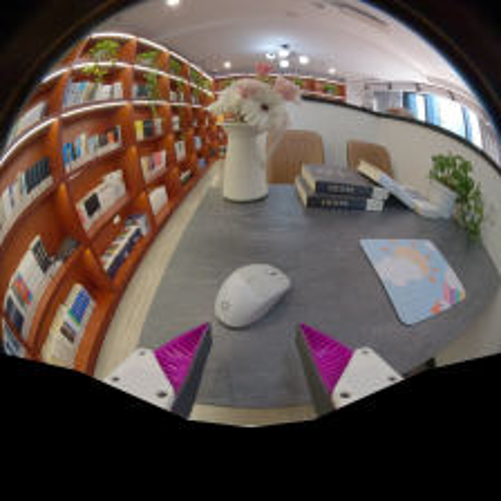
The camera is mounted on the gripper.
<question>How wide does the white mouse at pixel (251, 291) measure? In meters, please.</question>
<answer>0.063 meters</answer>
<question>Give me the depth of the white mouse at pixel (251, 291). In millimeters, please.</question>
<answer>224 millimeters</answer>
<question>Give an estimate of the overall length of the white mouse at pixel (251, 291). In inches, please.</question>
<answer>3.8 inches</answer>
